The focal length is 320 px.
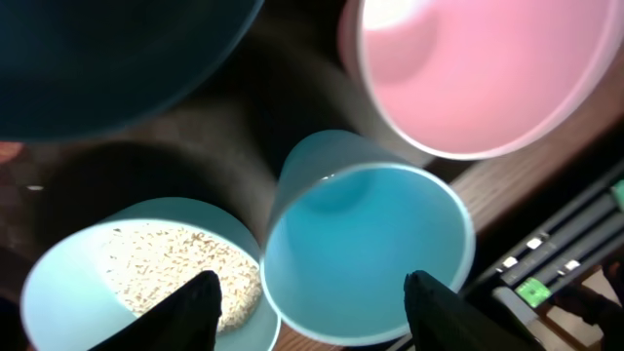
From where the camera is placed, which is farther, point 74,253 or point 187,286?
point 74,253

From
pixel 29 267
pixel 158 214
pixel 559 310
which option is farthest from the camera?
pixel 559 310

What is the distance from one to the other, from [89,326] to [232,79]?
0.154m

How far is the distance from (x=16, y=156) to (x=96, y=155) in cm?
3.8

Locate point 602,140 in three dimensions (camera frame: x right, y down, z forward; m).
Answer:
(0.182, -0.022, 0.199)

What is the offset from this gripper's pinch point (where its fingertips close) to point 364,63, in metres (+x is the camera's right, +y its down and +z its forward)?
(0.014, -0.064, -0.009)

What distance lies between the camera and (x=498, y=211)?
0.689 feet

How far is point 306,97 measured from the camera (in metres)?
0.166

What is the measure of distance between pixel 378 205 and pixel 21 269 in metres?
0.210

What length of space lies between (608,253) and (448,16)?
198 mm

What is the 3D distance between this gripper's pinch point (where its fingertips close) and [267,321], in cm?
9.8

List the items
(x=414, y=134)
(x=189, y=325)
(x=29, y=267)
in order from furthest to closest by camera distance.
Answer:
(x=29, y=267)
(x=414, y=134)
(x=189, y=325)

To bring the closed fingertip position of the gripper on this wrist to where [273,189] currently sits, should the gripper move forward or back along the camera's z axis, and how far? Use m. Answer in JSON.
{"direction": "forward", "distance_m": 0.088}

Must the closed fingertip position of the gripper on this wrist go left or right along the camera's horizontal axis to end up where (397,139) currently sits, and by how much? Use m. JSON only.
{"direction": "right", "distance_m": 0.048}

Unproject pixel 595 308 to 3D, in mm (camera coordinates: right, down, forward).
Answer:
(199, 94, 222)

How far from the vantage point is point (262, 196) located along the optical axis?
0.184 m

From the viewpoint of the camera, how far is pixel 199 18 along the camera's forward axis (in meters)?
0.142

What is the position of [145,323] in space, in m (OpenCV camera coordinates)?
(-0.034, 0.030, 0.064)

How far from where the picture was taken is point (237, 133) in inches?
6.63

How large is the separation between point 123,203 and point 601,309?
0.320 m

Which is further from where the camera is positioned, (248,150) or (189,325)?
(248,150)

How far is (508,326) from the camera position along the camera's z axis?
0.210m

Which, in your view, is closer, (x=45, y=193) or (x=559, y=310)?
(x=45, y=193)

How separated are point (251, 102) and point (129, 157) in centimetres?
7.1

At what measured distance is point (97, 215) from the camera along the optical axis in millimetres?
177

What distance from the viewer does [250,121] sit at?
167 millimetres

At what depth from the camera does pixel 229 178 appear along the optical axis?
17.8 centimetres
